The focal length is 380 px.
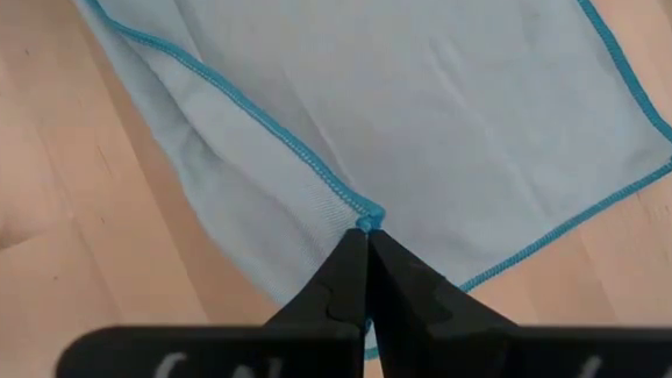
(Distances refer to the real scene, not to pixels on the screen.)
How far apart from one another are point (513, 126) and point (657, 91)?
10.3cm

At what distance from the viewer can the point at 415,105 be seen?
0.243m

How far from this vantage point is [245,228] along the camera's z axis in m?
0.224

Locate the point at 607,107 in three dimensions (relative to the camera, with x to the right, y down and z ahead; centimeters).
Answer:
(18.0, -5.4, 24.8)

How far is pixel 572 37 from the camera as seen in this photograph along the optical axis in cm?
24.9

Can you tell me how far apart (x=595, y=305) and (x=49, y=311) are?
344 millimetres

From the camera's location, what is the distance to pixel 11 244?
0.756 feet

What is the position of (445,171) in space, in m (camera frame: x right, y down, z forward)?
(0.070, -0.011, 0.243)

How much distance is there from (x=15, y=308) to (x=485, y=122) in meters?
0.313

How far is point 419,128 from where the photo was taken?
0.243m

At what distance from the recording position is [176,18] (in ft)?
0.771

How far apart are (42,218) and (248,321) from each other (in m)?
0.141

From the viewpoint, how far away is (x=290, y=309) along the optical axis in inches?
2.45

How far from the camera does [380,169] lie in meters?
0.241

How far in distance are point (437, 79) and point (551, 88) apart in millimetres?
76

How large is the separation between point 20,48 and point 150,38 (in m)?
0.086

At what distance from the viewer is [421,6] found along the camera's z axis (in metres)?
0.245

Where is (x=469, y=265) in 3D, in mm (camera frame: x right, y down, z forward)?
(85, 49, 242)
